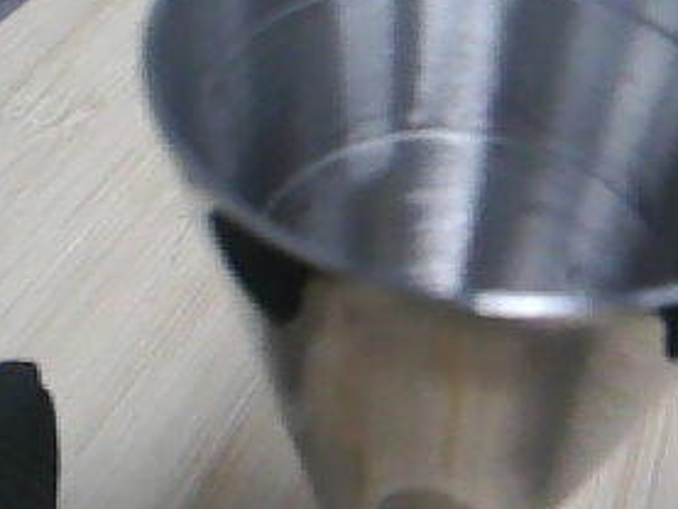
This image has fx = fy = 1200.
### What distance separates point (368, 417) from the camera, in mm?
Estimated at 92 millimeters.

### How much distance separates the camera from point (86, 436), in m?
0.196 meters, roughly.

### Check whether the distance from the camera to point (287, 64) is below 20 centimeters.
yes

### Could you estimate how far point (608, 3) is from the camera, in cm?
10.9 centimeters.

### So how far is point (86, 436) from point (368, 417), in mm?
Approximately 113 millimeters.

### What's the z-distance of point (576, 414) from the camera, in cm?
9.1 centimeters from the camera.

